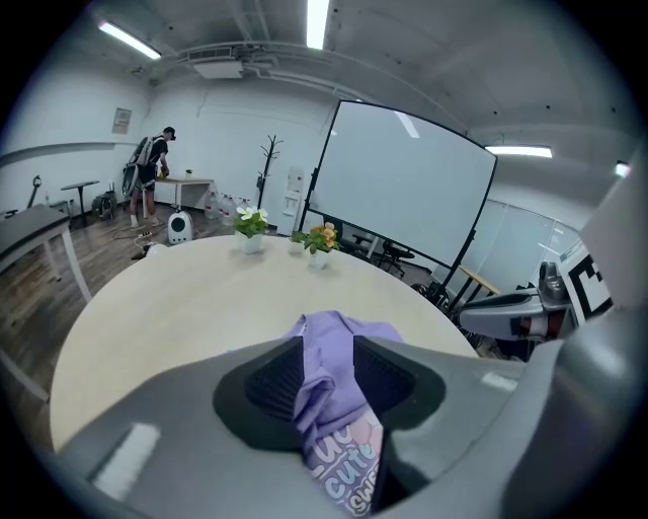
Which object, pixel column 290, row 244 or pixel column 292, row 227, has more distance to the camera? Return JSON. -> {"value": "pixel column 292, row 227"}
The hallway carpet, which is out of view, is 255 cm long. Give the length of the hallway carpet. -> 255 cm
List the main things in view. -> A round table, potted flowers, a purple cloth, a whiteboard, a coat rack, a person and a gripper are in view.
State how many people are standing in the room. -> There is one person standing in the room.
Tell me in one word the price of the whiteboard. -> Unknown
How far apart, point to point, are pixel column 370, row 125 and the purple cloth seen at column 344, row 331? (in metres) Return JSON. -> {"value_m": 1.222}
Let me know the depth of the purple cloth seen at column 344, row 331. (in metres) Return JSON. -> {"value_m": 0.294}
How much is the distance from pixel column 255, row 140 to pixel column 292, row 227? (in metres) Return JSON. -> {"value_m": 1.805}
